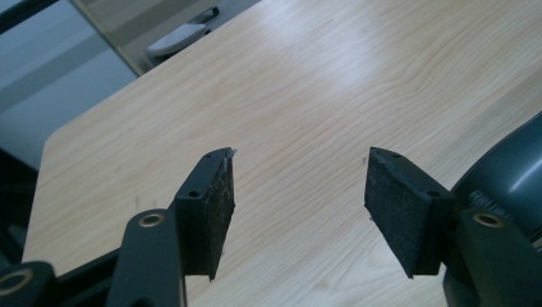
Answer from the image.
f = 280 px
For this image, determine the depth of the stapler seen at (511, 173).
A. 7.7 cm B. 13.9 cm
B
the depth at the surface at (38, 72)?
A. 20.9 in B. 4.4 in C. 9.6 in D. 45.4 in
D
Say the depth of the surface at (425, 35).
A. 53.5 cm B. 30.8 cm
B
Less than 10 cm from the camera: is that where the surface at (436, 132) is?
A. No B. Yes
A
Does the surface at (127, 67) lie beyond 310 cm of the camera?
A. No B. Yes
A
